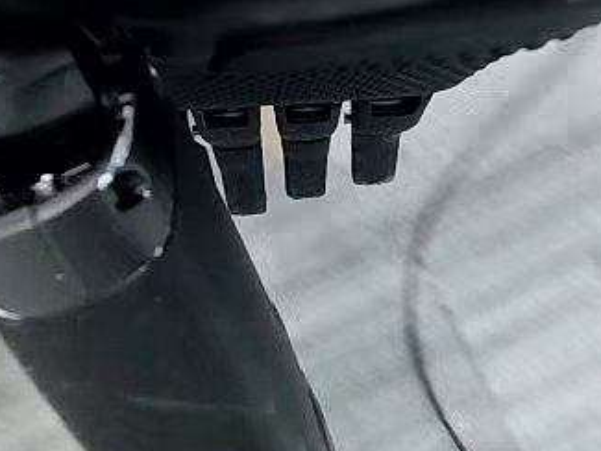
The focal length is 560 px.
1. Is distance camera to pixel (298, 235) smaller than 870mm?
yep
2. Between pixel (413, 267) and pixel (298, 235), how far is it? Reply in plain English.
~124mm
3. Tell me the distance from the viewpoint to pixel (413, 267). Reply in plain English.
599mm, roughly.
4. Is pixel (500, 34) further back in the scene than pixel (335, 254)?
nope
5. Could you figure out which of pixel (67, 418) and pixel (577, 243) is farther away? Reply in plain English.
Farther: pixel (577, 243)
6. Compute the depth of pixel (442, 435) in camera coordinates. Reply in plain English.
Maybe 582mm.
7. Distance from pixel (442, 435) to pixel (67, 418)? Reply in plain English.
Estimated: 553mm.
